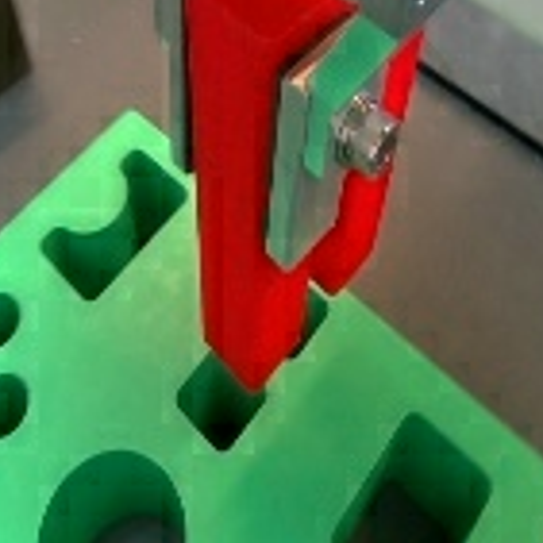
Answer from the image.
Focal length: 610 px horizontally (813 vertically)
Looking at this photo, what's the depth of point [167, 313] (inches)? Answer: 9.7
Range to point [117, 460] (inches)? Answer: 8.7
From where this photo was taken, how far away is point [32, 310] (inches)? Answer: 9.7
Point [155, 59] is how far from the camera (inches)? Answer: 15.6
